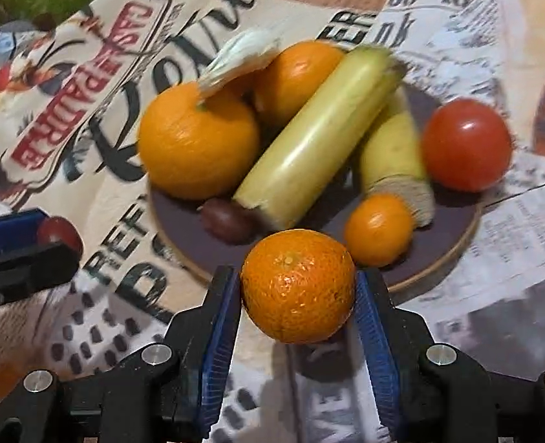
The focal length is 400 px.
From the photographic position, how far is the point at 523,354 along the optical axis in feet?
0.497

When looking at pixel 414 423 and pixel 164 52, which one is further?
pixel 164 52

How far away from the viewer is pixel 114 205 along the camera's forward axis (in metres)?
0.245

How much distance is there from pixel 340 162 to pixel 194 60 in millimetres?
211

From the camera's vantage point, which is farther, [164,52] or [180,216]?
[164,52]

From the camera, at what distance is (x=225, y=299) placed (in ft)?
0.343

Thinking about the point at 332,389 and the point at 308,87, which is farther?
the point at 308,87

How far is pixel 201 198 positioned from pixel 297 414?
12.0cm

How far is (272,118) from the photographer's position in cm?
22.6

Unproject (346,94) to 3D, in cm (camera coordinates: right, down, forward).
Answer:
(3.6, -6.1, 18.6)

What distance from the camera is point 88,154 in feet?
0.940

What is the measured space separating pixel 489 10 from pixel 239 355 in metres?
0.352

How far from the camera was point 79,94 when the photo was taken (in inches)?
12.95

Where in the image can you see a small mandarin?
(298, 285)

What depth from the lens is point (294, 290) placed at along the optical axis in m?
0.112

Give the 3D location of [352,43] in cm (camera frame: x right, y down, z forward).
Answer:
(6.9, -15.5, 32.0)

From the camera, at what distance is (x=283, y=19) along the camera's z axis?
35.9 centimetres

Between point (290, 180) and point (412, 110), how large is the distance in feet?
0.365
